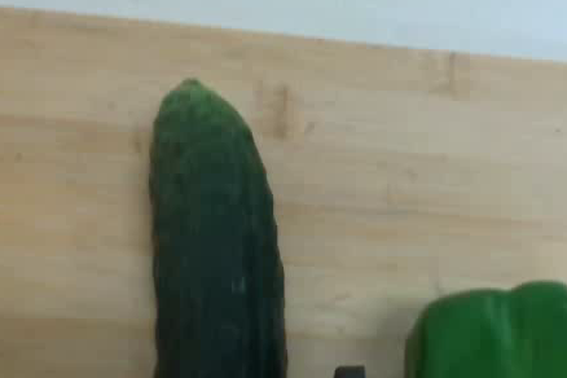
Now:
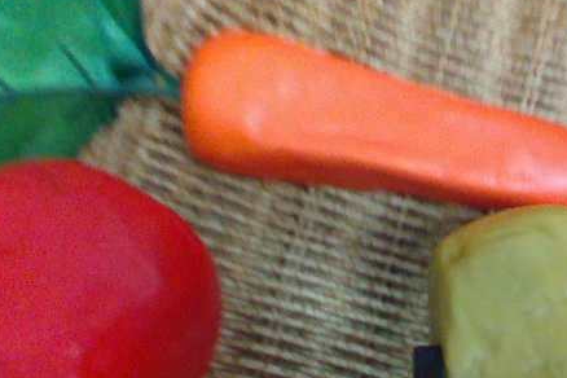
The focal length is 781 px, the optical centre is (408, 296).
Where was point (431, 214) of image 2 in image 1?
out of view
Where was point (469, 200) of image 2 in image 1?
out of view
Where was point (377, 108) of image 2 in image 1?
out of view
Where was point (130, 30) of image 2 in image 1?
out of view
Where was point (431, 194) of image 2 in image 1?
out of view
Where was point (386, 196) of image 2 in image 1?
out of view
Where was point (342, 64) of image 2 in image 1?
out of view
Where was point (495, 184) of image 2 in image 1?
out of view
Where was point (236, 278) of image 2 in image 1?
out of view
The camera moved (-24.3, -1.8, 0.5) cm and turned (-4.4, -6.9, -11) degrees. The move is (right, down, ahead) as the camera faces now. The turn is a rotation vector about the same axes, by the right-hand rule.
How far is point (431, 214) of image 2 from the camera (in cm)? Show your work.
Match in image 1: out of view, so can't triangulate
Depth by eye ~ 25.9 cm
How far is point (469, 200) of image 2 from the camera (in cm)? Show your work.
Match in image 1: out of view, so can't triangulate
Depth by eye ~ 24.5 cm
